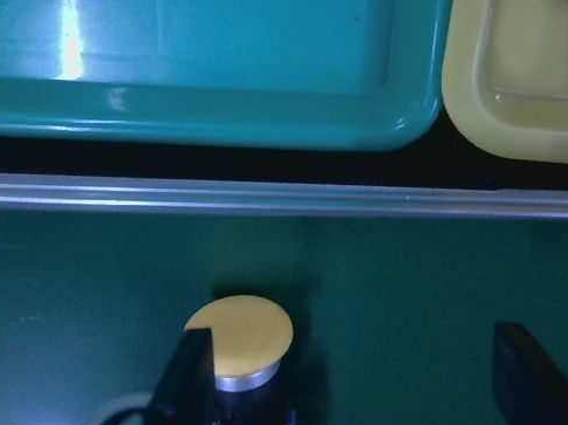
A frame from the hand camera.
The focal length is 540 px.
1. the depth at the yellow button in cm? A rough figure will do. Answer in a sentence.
I'd estimate 19 cm.
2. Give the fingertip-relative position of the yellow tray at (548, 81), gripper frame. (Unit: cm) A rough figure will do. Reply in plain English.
Approximately 10 cm to the right, 8 cm up and 10 cm forward.
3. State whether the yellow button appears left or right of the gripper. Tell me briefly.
Should be left.
